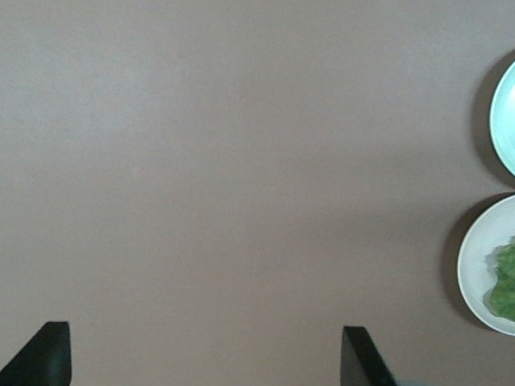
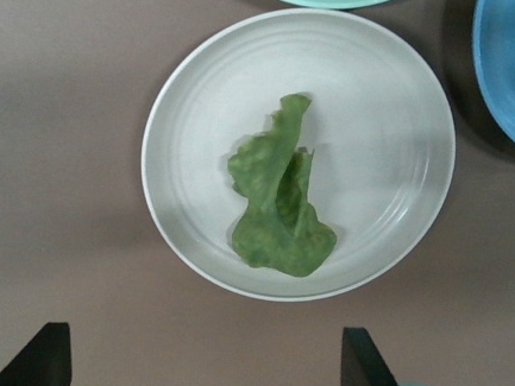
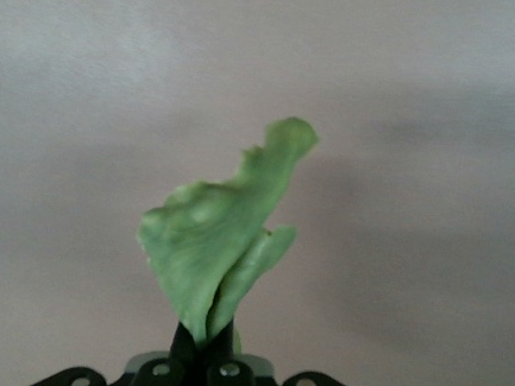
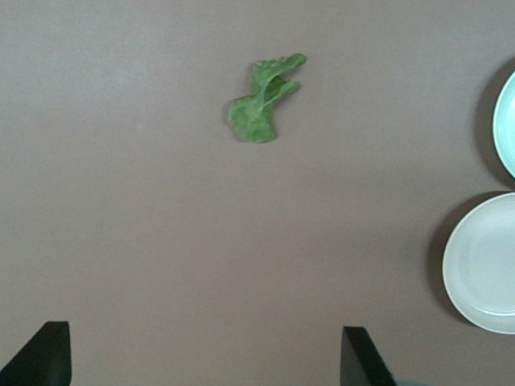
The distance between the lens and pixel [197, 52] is 60 centimeters.
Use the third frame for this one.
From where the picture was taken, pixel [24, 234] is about 29 centimeters away.
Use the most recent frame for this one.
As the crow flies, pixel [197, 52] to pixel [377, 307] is 43 centimeters.
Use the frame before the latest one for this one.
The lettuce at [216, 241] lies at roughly 14 centimeters from the camera.
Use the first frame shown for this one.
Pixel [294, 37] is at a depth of 59 centimeters.
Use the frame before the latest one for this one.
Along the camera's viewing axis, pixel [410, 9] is 24 centimeters out.
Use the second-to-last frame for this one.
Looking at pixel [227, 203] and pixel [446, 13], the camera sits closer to pixel [227, 203].
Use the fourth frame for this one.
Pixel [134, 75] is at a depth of 61 centimeters.
